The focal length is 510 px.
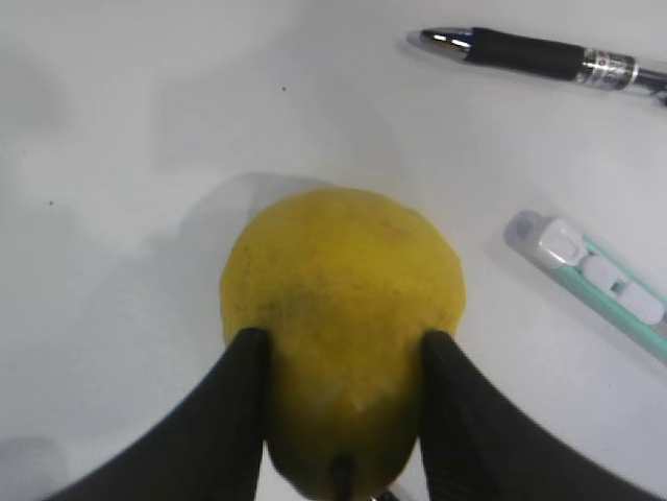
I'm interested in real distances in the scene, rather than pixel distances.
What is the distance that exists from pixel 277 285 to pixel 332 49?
0.093 meters

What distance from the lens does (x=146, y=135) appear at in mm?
168

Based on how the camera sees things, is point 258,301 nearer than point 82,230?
Yes

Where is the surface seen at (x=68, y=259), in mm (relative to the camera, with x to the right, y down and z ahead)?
(-85, 8, 166)

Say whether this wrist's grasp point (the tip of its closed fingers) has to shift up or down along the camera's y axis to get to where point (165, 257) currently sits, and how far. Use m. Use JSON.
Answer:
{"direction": "up", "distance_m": 0.024}

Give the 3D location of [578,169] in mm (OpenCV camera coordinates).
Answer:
(85, -22, 180)

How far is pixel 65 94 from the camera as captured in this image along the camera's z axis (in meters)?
0.165

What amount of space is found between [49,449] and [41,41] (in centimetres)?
13.1

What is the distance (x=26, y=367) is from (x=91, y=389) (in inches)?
0.84

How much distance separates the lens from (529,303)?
0.179 m

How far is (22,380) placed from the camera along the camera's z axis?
0.544ft

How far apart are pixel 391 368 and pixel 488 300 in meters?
0.087

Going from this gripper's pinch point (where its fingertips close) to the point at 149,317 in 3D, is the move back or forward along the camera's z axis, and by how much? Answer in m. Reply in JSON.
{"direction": "forward", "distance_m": 0.048}

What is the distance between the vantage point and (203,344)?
0.558 ft

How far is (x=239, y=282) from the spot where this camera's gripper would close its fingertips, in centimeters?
3.4

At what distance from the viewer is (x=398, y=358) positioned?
0.103m

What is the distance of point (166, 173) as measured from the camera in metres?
0.168

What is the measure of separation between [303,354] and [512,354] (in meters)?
0.104

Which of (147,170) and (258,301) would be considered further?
(147,170)

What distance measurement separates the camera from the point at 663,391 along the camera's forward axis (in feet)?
0.602

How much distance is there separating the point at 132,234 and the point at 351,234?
3.33 inches

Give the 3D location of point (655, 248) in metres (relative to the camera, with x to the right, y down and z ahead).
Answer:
(0.113, 0.005, 0.182)

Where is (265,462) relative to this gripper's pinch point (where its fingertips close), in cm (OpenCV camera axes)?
(-2.5, 4.5, 5.2)

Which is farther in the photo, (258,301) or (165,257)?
(165,257)

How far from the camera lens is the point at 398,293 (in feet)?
0.368
